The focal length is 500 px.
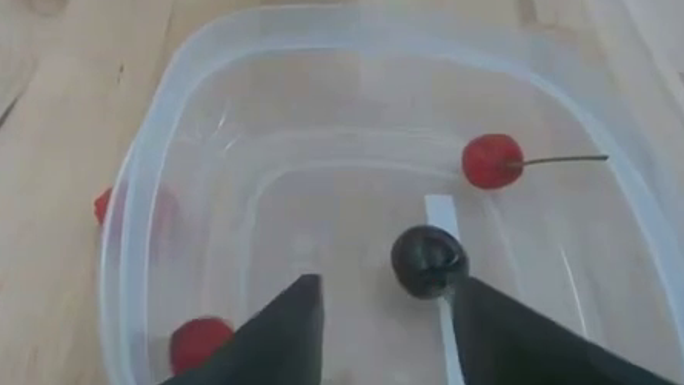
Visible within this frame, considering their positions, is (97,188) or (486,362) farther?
(97,188)

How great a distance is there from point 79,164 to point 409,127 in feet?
0.440

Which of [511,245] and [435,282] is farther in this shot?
[511,245]

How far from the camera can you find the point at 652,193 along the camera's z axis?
0.232 m

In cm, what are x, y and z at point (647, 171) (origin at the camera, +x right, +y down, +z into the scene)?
(14.5, -1.0, 23.9)

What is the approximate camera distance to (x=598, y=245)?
20.8 cm

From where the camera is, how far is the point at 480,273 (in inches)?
7.47

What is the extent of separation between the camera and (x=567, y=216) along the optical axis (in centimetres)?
21.3

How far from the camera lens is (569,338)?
2.96 inches

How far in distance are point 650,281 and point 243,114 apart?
0.178 metres

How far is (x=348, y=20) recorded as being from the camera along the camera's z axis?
7.62 inches

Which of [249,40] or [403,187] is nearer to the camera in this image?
[249,40]

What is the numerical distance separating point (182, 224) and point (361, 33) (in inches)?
3.92

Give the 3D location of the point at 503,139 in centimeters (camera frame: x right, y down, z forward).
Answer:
(6.5, -2.1, 20.5)

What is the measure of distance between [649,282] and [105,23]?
0.868ft

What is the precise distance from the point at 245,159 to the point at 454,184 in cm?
8.6

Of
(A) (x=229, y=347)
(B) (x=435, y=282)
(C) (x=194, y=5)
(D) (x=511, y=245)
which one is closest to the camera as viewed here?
(A) (x=229, y=347)

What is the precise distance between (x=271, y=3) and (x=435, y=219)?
0.147 m

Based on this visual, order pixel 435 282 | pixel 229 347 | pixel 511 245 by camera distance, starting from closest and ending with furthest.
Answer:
pixel 229 347 < pixel 435 282 < pixel 511 245

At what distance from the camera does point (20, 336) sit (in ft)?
0.494

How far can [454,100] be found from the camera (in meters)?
0.235

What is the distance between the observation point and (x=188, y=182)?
0.189 meters

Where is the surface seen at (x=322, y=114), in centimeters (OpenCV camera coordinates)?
(-0.8, -3.2, 20.9)
